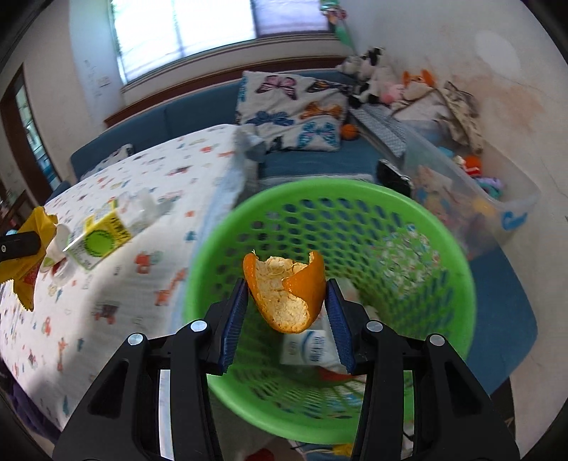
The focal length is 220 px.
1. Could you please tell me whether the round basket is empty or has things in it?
The round basket has a few things in it.
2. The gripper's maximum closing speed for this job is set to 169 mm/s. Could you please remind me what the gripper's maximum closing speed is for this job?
The gripper's maximum closing speed is 169 mm/s.
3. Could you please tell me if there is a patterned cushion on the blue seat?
Yes, there is a cushion with a butterfly-like pattern on the blue seat.
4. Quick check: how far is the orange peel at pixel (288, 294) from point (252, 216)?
15.9 centimetres
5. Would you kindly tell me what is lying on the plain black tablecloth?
The tablecloth is actually white with a colourful pattern, and a yellow and white packet is among the things lying on it.
